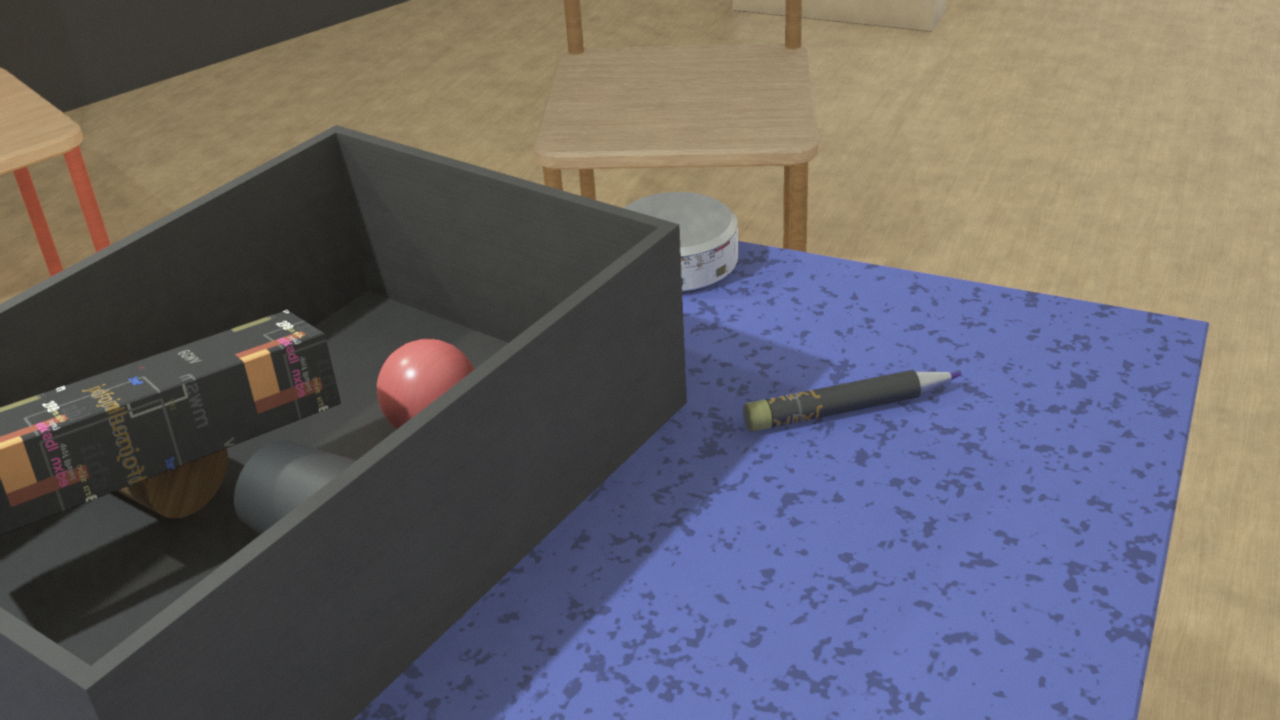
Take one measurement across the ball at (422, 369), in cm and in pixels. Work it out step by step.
Physical span ≈ 5.1 cm
Opposite edges: (379, 403), (453, 346)
Span in the image = √((453 − 379)² + (403 − 346)²) = 93 px
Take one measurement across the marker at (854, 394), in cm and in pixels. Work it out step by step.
Physical span ≈ 13.3 cm
Opposite edges: (744, 418), (960, 373)
Span in the image = √((960 − 744)² + (418 − 373)²) = 221 px
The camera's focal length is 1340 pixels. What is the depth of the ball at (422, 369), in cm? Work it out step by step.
Distance = focal length × physical span / span in the image = 1340 × 5.1 / 93 = 73.5 cm
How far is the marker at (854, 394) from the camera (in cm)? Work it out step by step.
Distance = focal length × physical span / span in the image = 1340 × 13.3 / 221 = 80.6 cm
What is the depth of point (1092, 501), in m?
0.701
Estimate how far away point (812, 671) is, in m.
0.617
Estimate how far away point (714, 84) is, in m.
2.217
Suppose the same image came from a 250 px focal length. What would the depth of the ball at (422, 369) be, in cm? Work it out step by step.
Distance = focal length × physical span / span in the image = 250 × 5.1 / 93 = 13.7 cm
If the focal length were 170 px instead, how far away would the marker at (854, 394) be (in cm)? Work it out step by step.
Distance = focal length × physical span / span in the image = 170 × 13.3 / 221 = 10.2 cm
